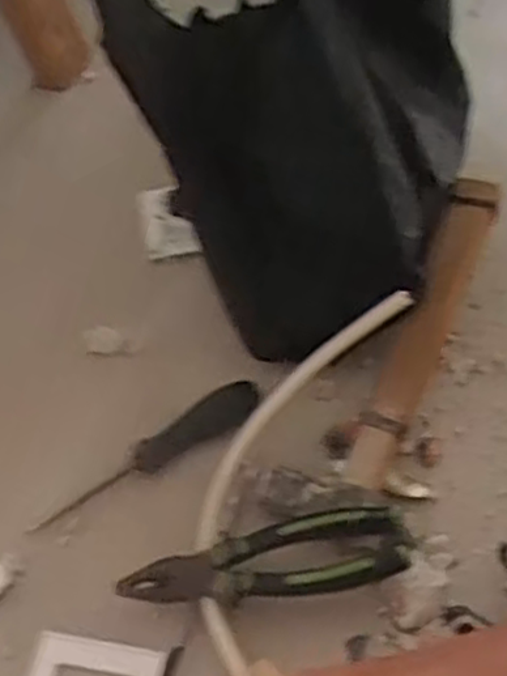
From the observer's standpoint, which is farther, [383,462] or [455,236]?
[455,236]

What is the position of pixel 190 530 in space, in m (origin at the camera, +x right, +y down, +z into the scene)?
(-0.047, 0.143, 0.656)

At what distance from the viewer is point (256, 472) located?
0.65 m

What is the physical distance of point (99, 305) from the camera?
0.86 m

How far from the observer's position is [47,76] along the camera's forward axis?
0.92m

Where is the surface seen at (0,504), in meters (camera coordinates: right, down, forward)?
(-0.212, 0.140, 0.743)

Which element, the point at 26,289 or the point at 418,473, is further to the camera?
the point at 26,289

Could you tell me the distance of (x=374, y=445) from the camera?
0.63 metres

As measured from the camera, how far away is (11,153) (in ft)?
2.89

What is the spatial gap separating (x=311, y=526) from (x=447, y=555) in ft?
0.35

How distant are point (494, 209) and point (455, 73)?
0.11 metres

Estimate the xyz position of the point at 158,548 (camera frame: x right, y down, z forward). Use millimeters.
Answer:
(-70, 155, 649)

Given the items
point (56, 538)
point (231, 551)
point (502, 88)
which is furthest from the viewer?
point (502, 88)

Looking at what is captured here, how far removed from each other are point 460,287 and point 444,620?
275 millimetres

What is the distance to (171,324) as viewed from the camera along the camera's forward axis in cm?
81.7

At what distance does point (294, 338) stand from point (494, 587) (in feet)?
0.76

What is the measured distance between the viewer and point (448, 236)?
0.70 m

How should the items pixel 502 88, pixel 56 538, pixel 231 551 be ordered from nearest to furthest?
pixel 231 551
pixel 56 538
pixel 502 88

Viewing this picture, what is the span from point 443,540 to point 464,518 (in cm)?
2.4

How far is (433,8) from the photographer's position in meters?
0.58

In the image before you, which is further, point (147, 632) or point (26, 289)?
point (26, 289)

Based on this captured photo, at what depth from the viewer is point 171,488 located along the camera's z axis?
662 mm

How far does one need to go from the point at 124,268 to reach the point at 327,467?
11.48 inches
